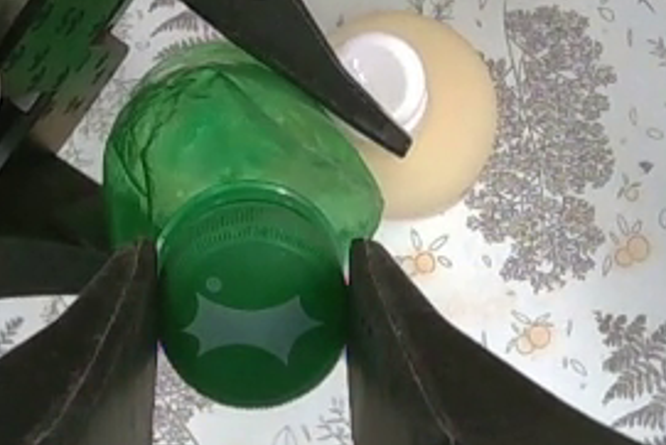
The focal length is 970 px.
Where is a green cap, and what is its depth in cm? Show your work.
Position in the image: (251, 261)
Edge pixels: (254, 185), (254, 406)
Size in pixels = 406 - 185 = 221 px
Real size: about 3.2 cm
Distance = focal length * real size / size in pixels = 970 * 3.2 / 221 = 14.0 cm
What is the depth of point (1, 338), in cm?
49.3
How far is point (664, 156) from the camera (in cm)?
43.8
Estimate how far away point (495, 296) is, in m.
0.447
